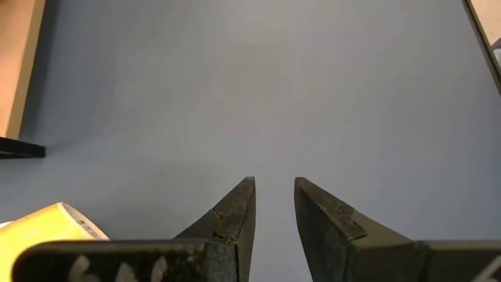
Operator: Per the end effector's camera, does it need to go up or down to point at the yellow mug located at (56,223)?
Robot: down
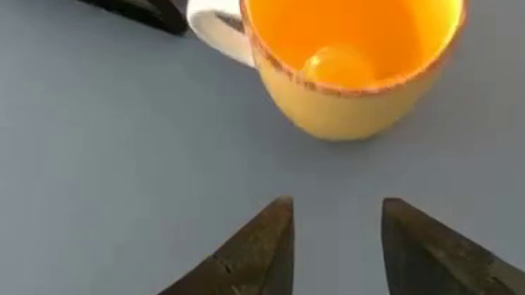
Operator: Per the end effector's camera, does it need to go up or down to point at the white handle?
Robot: up
